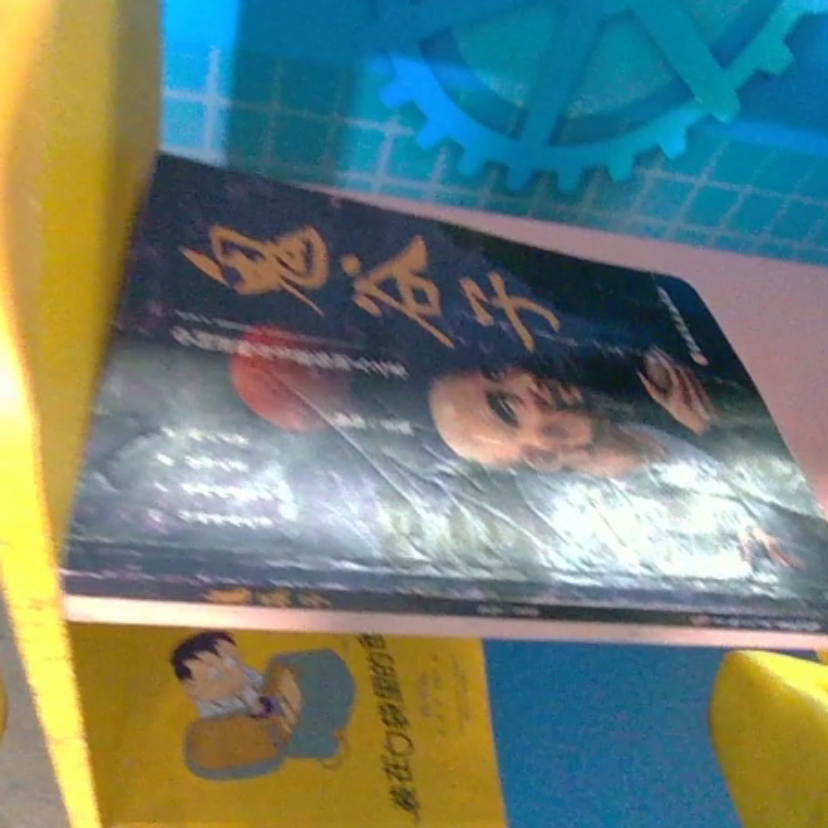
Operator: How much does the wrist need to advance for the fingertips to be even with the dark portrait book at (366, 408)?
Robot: 11.2cm
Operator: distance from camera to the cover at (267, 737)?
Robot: 38.8cm
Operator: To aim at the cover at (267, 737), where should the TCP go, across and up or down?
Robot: 4.7cm left, 25.6cm down
